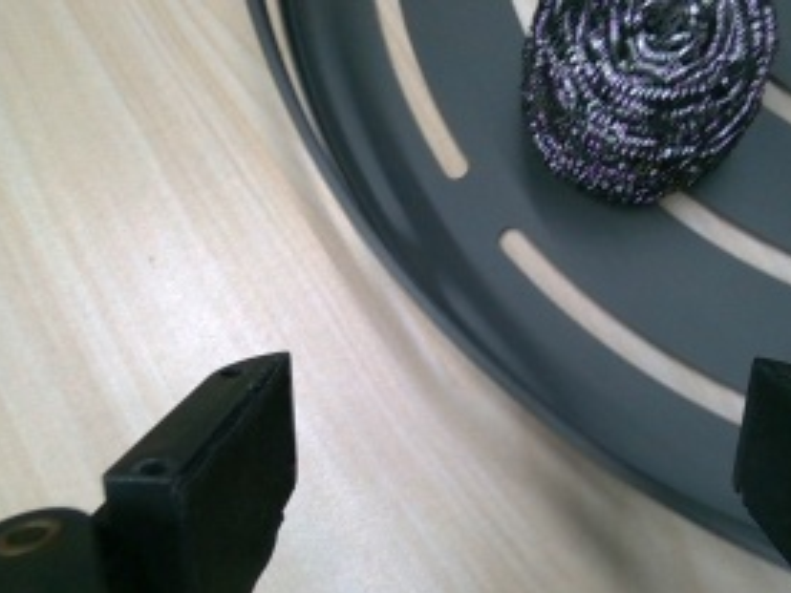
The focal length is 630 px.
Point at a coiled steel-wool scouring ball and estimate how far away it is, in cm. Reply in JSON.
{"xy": [649, 90], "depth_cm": 14.0}
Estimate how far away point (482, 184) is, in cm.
18.1
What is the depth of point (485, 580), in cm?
17.1
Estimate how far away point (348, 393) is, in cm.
18.1
